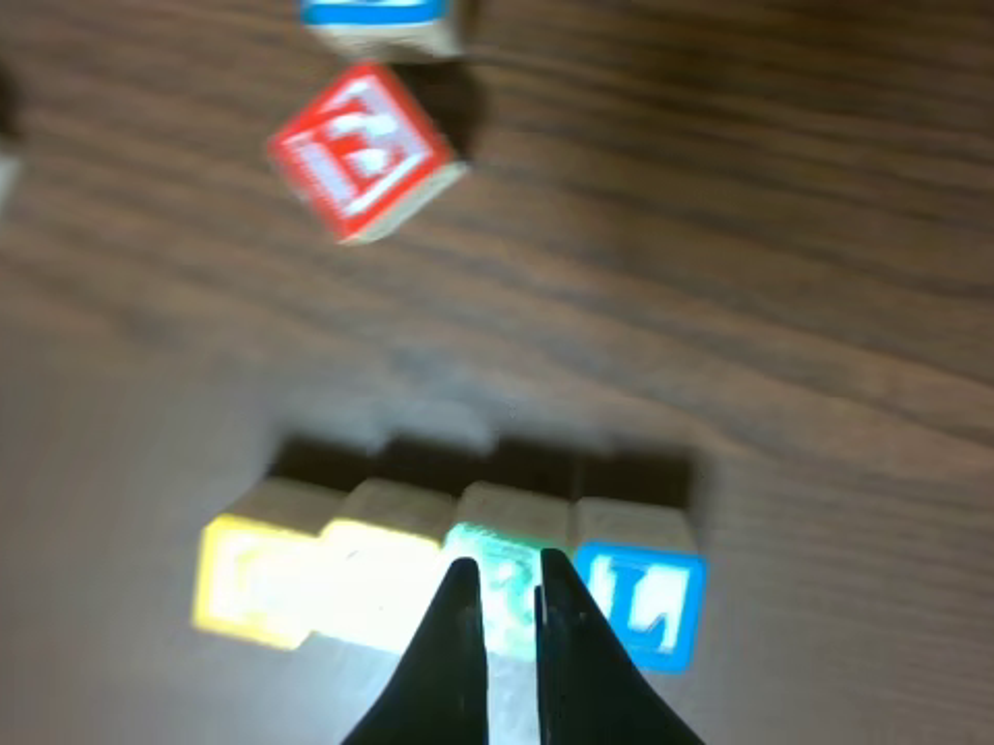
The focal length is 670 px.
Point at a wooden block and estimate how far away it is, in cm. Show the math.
Location: (261, 551)
Edge pixels: (246, 639), (280, 481)
Size in the image = sqrt((280 - 246)^2 + (639 - 481)^2) = 162 px
Physical size ≈ 4.3 cm
Distance from the camera = focal length * physical size / size in the image = 670 * 4.3 / 162 = 17.8 cm
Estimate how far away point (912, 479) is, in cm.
17.7
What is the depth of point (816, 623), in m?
0.186
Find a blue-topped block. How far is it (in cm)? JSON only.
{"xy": [645, 580], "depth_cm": 15.7}
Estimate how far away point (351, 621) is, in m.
0.168
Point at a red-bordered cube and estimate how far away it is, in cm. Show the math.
Location: (367, 162)
Edge pixels: (309, 202), (422, 108)
Size in the image = sqrt((422 - 309)^2 + (202 - 108)^2) = 147 px
Physical size ≈ 3.3 cm
Distance from the camera = focal length * physical size / size in the image = 670 * 3.3 / 147 = 15.0 cm
